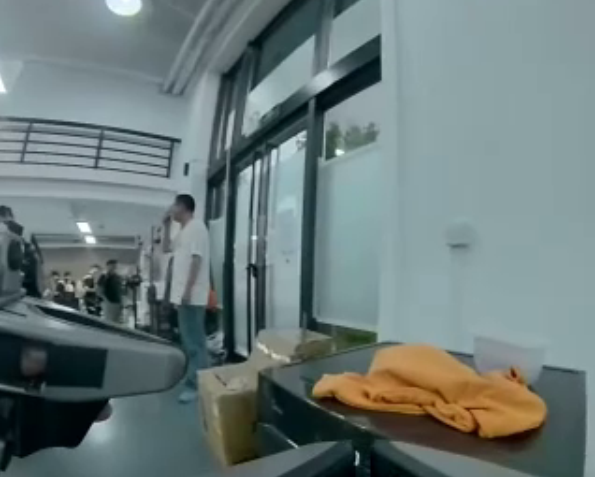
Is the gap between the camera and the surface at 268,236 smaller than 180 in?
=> Yes.
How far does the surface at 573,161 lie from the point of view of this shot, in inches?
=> 25.8 in.
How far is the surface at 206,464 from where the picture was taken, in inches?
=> 51.2 in.
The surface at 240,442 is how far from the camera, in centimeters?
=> 126.7 cm.
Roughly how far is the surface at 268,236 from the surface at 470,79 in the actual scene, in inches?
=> 83.8 in.
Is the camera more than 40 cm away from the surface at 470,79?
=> Yes.
